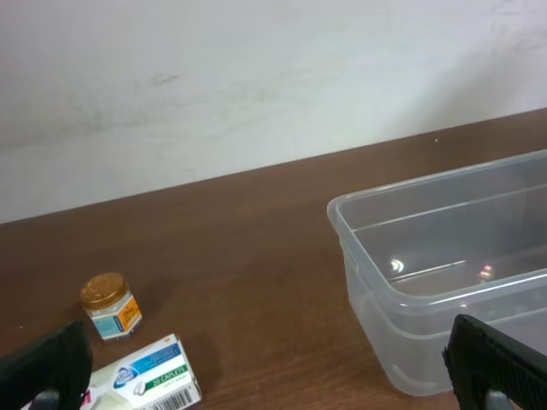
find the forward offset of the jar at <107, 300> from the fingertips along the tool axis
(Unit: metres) 0.175 m more.
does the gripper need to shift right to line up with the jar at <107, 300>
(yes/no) No.
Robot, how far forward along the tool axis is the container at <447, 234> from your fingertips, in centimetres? 21.9 cm more.
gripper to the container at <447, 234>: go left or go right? The container at <447, 234>? right.
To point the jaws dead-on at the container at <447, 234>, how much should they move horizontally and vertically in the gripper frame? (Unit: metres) Move 0.158 m right and 0.098 m down.
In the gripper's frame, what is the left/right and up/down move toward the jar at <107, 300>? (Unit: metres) The gripper should go 0.140 m left and 0.138 m down.
